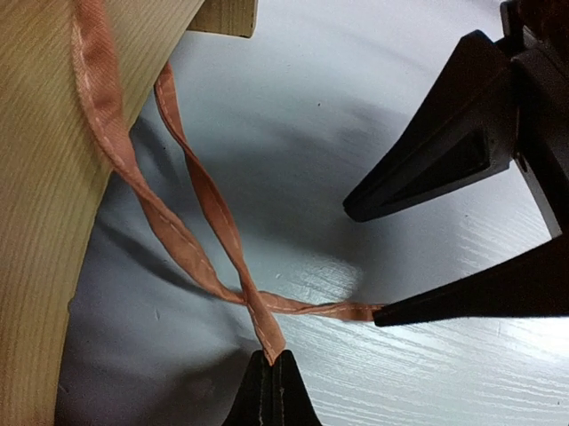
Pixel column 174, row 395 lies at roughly 9 centimeters from the camera.
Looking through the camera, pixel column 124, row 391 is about 9 centimeters away.
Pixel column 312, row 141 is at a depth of 13 centimeters.
